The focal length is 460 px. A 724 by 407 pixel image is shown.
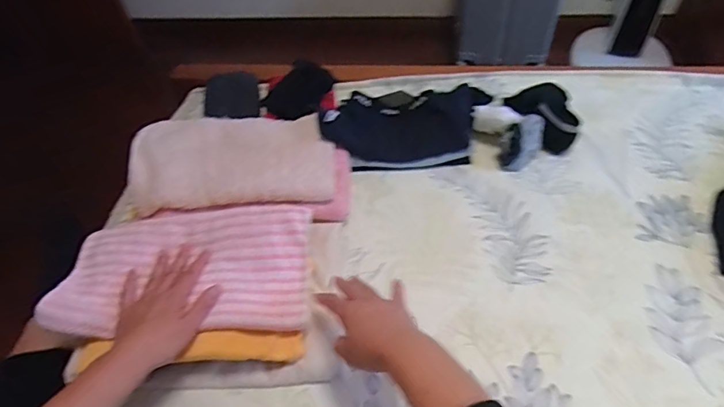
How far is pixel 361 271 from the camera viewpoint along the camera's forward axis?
0.656 m

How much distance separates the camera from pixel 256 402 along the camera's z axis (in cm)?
54.1

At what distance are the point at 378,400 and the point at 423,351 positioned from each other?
7.33 inches

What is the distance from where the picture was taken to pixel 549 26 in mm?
2002

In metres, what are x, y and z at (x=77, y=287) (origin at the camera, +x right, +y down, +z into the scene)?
(-0.354, 0.105, 0.569)

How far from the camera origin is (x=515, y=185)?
2.465 ft

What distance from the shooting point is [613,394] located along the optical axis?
525mm

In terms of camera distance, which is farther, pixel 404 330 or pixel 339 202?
pixel 339 202

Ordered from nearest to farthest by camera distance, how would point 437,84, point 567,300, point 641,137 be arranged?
point 567,300 < point 641,137 < point 437,84

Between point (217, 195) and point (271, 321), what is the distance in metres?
0.240

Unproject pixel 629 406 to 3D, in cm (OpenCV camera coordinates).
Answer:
(30.1, 22.9, 51.6)

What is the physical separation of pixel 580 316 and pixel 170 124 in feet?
2.424

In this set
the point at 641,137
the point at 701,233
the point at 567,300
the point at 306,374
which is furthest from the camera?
the point at 641,137

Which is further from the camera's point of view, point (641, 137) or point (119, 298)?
point (641, 137)

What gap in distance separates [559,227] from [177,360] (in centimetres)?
55.4

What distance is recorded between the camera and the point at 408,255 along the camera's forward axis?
0.671m

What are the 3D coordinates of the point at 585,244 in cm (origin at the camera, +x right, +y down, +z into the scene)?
(32.6, 6.0, 66.8)

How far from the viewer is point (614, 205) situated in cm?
71.3

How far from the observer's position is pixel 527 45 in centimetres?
204.7

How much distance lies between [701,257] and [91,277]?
0.831 m

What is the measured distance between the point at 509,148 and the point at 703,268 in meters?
0.318

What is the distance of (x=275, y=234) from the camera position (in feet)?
1.957

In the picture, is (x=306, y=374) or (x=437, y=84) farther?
(x=437, y=84)
